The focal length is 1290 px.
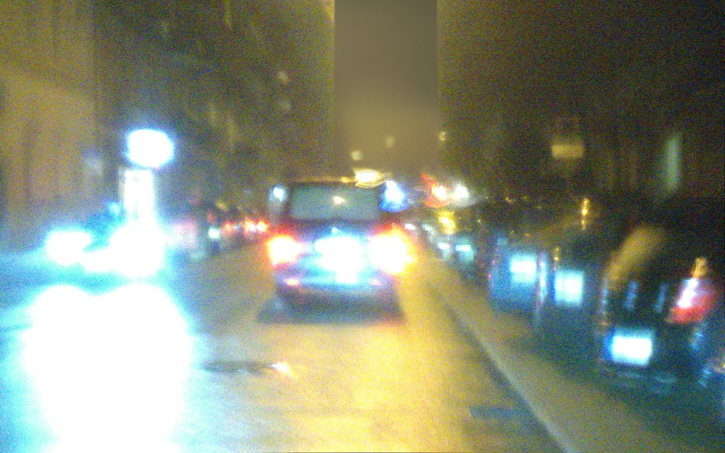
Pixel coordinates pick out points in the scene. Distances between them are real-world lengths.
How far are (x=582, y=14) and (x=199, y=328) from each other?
2026 centimetres

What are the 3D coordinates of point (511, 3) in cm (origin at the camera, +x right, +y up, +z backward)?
(417, 596, -3553)

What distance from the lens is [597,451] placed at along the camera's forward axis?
8545 mm

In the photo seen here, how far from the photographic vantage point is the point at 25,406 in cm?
1009

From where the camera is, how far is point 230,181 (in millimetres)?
54753

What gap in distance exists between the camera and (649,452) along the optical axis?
851 centimetres

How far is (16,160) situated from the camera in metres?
30.1

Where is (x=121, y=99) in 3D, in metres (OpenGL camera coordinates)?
(-6.78, 3.44, -36.76)

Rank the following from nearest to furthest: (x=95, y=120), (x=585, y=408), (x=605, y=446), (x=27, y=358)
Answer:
(x=605, y=446) < (x=585, y=408) < (x=27, y=358) < (x=95, y=120)

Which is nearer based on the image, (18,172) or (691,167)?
(18,172)

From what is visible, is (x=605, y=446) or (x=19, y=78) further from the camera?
(x=19, y=78)

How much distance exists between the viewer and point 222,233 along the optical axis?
40.2 m

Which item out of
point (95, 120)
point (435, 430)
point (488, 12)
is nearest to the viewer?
point (435, 430)

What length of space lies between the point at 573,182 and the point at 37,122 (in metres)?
13.8

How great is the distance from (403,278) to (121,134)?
24128mm

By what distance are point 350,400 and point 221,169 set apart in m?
51.6

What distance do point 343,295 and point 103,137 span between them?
19600mm

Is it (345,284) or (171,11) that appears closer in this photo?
(345,284)

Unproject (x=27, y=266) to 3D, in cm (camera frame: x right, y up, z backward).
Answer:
(-784, -105, -3051)

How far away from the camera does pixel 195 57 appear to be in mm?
55251

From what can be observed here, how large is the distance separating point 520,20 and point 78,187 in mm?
13297

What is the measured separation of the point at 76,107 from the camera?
3631 centimetres

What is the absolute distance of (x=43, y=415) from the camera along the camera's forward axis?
31.6ft
